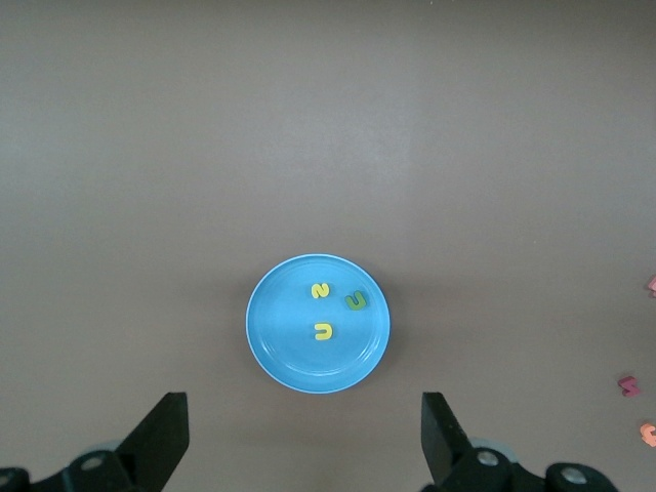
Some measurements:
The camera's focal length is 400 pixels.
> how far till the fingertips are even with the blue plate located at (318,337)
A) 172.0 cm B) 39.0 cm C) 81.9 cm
B
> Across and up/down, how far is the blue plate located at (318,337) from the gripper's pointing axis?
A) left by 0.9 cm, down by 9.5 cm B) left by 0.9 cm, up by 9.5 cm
A
